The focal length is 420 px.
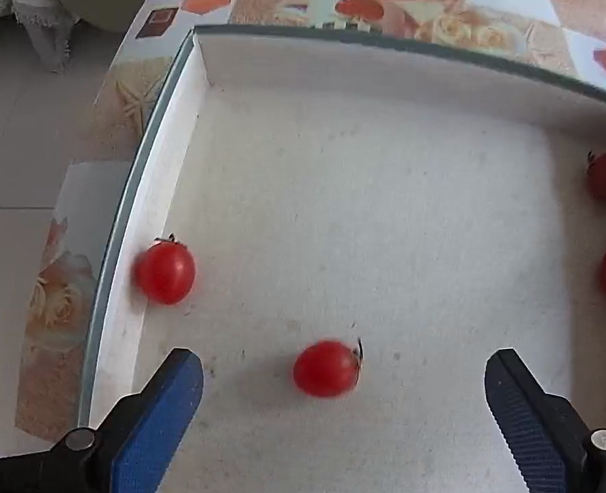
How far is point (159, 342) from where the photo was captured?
0.149 m

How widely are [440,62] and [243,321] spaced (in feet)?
0.424

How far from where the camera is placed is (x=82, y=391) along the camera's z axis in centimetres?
11.5

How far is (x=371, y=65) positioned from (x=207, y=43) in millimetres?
71

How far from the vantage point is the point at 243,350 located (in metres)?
0.147

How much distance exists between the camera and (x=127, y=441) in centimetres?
7.3

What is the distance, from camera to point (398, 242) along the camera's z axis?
6.19 inches

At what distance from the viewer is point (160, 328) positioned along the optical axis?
0.151 meters

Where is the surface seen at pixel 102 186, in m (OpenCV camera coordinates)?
(-0.093, -0.027, 0.177)

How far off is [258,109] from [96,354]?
122 millimetres

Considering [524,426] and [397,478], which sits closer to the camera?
[524,426]

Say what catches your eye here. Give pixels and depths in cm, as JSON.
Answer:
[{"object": "tray", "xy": [408, 69], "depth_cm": 16.2}, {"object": "tomato", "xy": [325, 368], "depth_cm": 12.8}]

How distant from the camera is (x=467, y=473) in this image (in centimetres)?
12.7

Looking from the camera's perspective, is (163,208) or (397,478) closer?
(397,478)

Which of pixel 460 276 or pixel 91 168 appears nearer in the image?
pixel 460 276

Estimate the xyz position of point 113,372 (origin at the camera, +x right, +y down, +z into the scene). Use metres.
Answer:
(-0.066, 0.043, 0.130)

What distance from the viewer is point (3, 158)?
34.58 inches

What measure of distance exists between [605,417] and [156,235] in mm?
198
